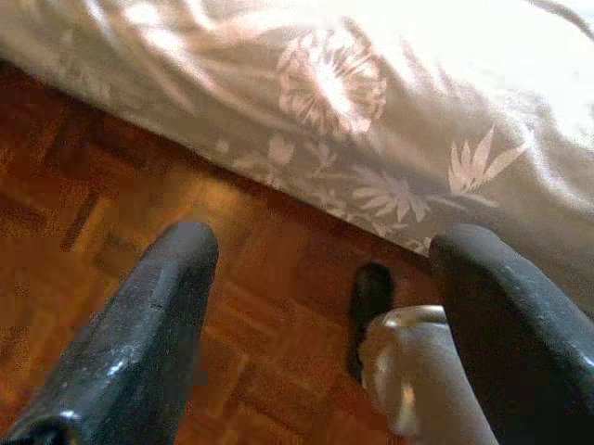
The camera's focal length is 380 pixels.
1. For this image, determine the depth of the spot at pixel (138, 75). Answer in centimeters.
30.3
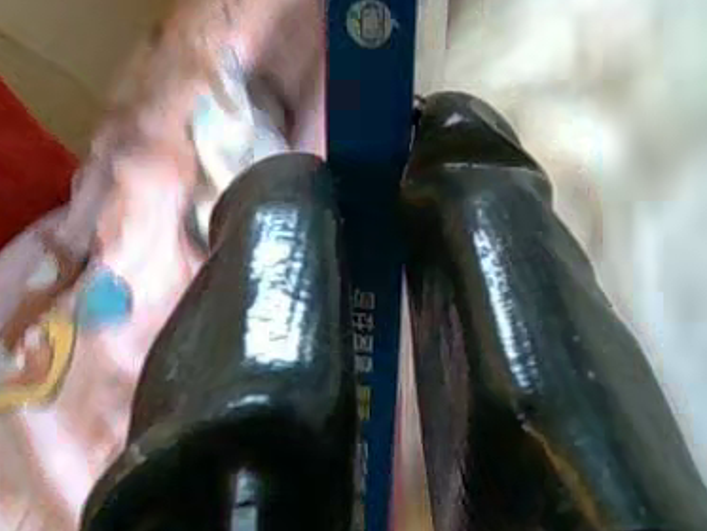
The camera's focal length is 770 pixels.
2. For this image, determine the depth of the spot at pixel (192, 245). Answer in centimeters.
40.3
